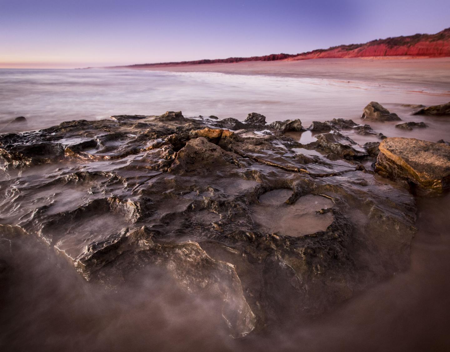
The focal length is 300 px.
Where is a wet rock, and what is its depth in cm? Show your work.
Position in the image: (340, 145)
Edge pixels: (315, 136), (366, 155)
Span in pixels = sqrt((366 - 315)**2 + (155 - 136)**2) = 54 px
Actual span ~ 55.4 cm
Distance from the camera = focal length * actual span / span in pixels = 300 * 55.4 / 54 = 307.8 cm
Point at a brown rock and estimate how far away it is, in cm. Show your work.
Position in the image: (378, 113)
Edge pixels: (363, 110), (401, 119)
Span in pixels = sqrt((401 - 363)**2 + (119 - 110)**2) = 39 px
Actual span ~ 59.6 cm
Distance from the camera = focal length * actual span / span in pixels = 300 * 59.6 / 39 = 458.5 cm
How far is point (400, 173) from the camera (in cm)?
236.8
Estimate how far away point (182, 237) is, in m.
1.740
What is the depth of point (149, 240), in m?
1.720
